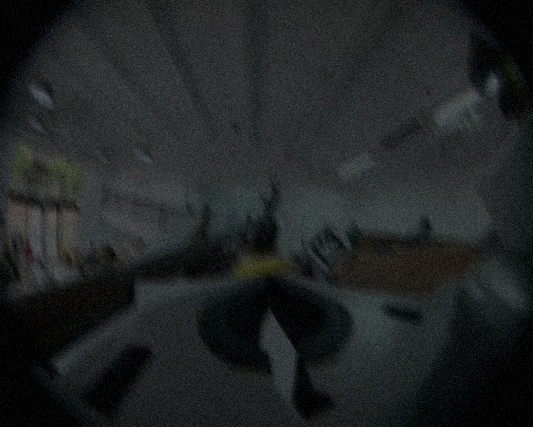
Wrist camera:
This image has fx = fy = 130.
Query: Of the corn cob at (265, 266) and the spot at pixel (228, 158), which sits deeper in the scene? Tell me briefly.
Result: The spot at pixel (228, 158), by depth.
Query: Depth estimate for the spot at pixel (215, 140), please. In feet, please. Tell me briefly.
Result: Roughly 12.9 ft from the viewpoint.
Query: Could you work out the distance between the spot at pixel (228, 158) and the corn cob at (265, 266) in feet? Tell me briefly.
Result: I get 14.5 ft.
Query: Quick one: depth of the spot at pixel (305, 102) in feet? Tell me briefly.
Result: Roughly 5.9 ft.
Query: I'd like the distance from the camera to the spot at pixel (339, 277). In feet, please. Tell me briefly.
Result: Maybe 0.7 ft.
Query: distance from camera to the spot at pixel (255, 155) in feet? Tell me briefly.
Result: Approximately 13.3 ft.
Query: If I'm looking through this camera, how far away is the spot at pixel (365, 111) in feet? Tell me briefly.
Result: Roughly 5.2 ft.
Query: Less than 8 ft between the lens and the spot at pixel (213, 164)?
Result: no
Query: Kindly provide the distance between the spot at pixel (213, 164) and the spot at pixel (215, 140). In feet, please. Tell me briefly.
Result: 3.0 ft or so.
